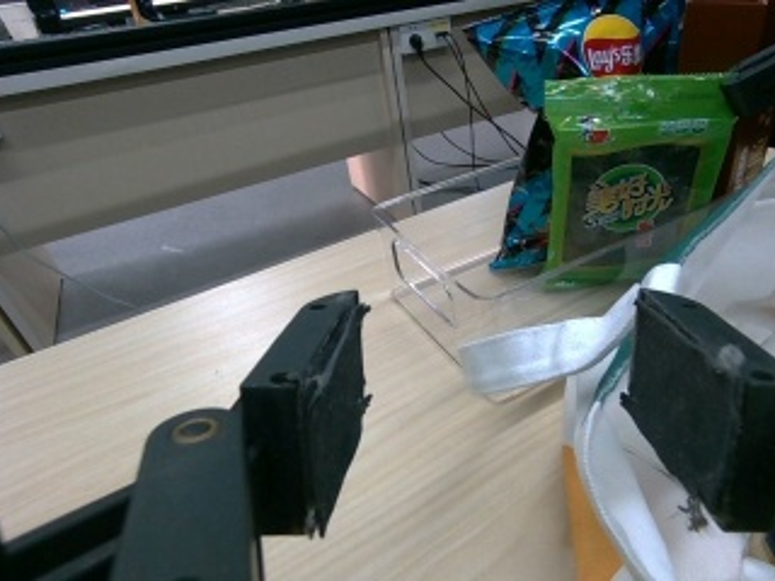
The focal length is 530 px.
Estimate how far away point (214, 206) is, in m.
2.164
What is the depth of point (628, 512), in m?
0.146
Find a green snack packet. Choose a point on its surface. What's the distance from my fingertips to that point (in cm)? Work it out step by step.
Where the fingertips would meet: pixel (502, 326), depth: about 11.4 cm
Green snack packet: pixel (640, 127), depth: about 30.9 cm
Ahead = object depth - fingertip depth = 30.9 - 11.4 = 19.5 cm
Right of the fingertips: about 9.8 cm
Down from the fingertips: about -10.4 cm
Total distance = sqrt(ahead^2 + right^2 + down^2) = sqrt(19.5^2 + 9.8^2 + (-10.4)^2) = 24.2 cm
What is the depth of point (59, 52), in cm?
80.9
